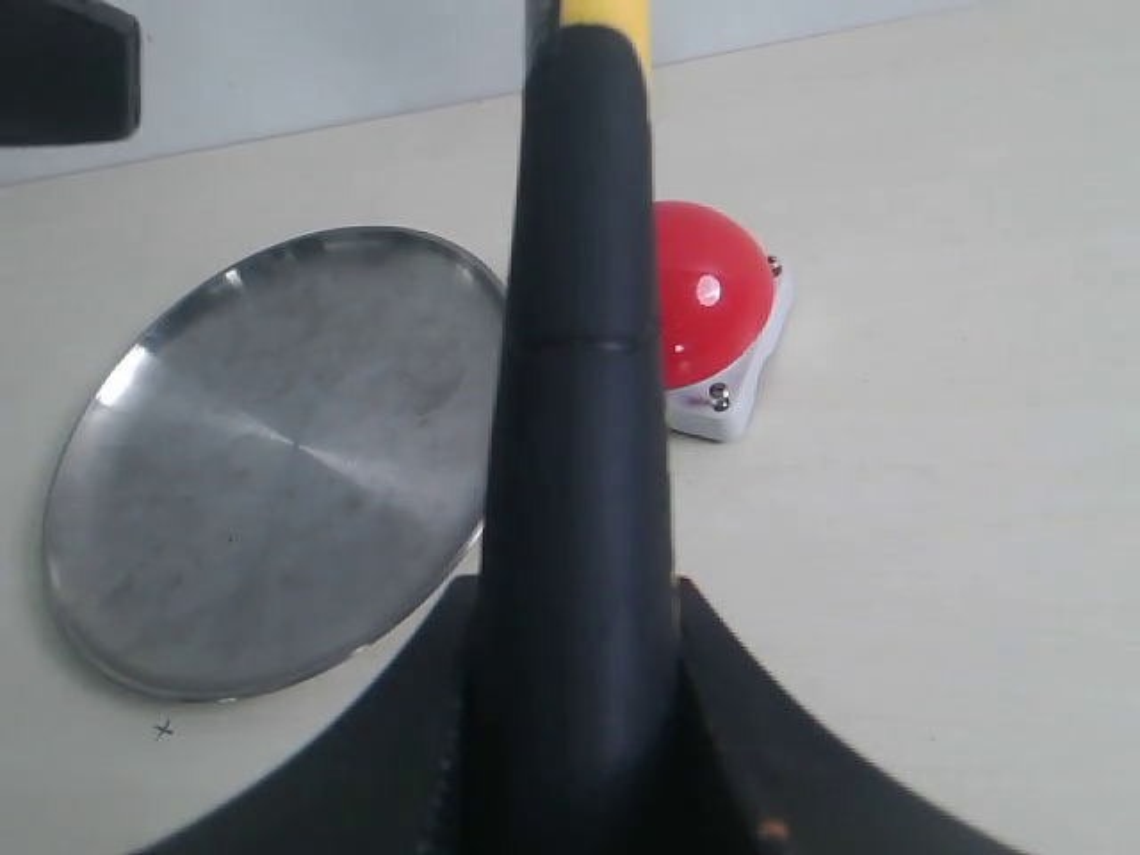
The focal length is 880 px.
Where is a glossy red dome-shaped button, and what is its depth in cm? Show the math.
Location: (718, 285)
Edges: (711, 209), (722, 369)
Apparent size = √((722 - 711)² + (369 - 209)²) = 160 px
True size ≈ 6.7 cm
Distance = focal length × true size / apparent size = 880 × 6.7 / 160 = 36.9 cm
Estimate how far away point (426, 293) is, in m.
0.468
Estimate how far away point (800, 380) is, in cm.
37.7
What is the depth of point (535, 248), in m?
0.099
